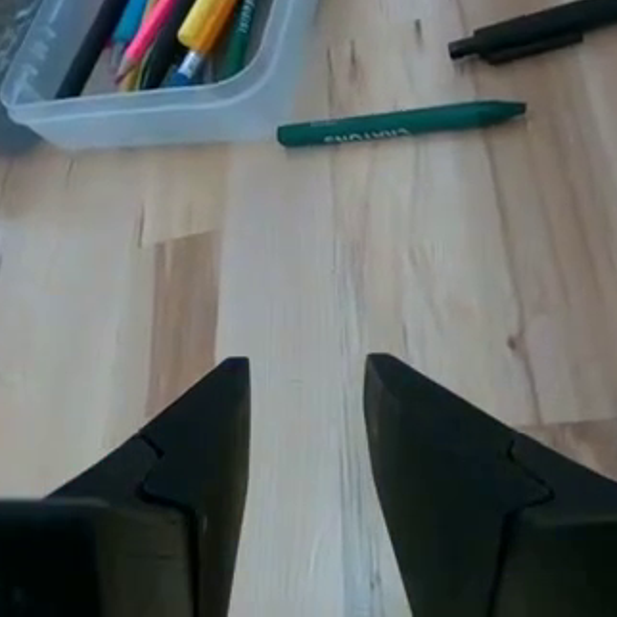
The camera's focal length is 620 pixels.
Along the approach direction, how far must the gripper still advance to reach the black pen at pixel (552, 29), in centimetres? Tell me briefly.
13.0 centimeters ahead.
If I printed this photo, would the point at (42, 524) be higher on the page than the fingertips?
No.
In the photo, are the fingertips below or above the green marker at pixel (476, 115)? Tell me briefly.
In the photo, the fingertips are below the green marker at pixel (476, 115).
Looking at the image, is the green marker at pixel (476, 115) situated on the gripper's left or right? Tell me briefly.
Right, I think.
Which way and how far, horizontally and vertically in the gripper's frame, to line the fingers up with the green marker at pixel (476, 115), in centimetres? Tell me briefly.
You'd move 6.4 centimeters to the right and 3.6 centimeters up.
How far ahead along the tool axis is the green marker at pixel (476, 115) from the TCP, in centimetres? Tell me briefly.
Approximately 11.9 centimeters.
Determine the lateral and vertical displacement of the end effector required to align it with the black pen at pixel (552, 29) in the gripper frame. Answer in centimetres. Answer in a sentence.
It's 9.1 centimeters to the right and 6.4 centimeters up in the gripper's frame.
